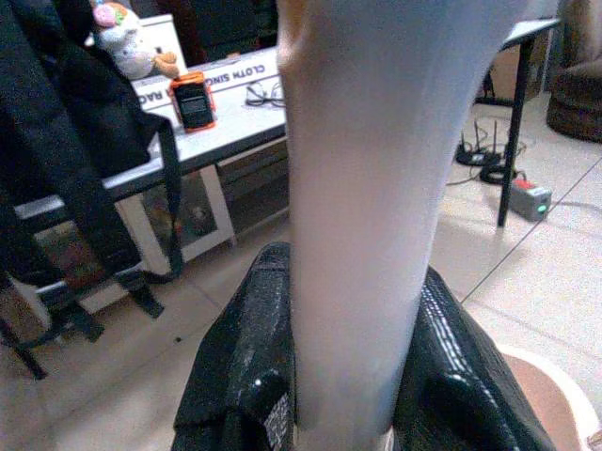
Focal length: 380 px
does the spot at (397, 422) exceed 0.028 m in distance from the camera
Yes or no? yes
